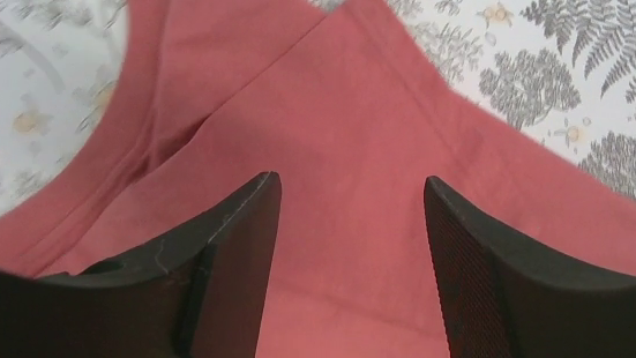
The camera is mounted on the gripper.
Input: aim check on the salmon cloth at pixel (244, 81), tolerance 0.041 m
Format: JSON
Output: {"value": false}
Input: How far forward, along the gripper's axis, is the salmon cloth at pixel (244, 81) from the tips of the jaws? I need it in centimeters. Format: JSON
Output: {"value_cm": 10.2}
